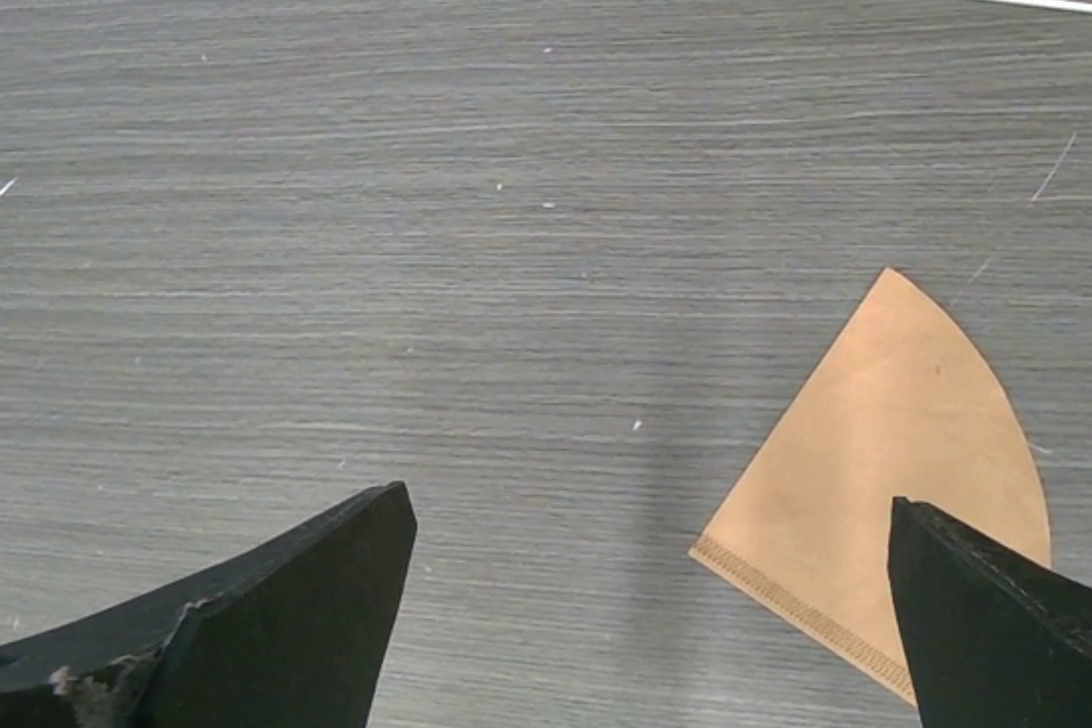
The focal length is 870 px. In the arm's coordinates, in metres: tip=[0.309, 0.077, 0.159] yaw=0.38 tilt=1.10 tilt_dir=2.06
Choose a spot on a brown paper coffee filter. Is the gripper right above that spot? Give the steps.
Brown paper coffee filter: at (901, 425)
Going straight down, the gripper lands at: (744, 556)
Offset right in the image ~ 0.053 m
Offset up in the image ~ 0.042 m
Image right, in the arm's axes = (cos(yaw), sin(yaw)) = (cos(0.38), sin(0.38)) = (0.929, 0.371)
Image up, in the arm's axes = (-sin(yaw), cos(yaw)) = (-0.371, 0.929)
Move = offset right * image right + offset up * image up = 0.053 * (0.929, 0.371) + 0.042 * (-0.371, 0.929) = (0.034, 0.059) m
New position = tip + move = (0.309, 0.077) + (0.034, 0.059) = (0.343, 0.136) m
Length of the move = sqrt(0.034**2 + 0.059**2) = 0.068 m
Lined up (within 0.02 m)? 0.068 >= 0.02, so no
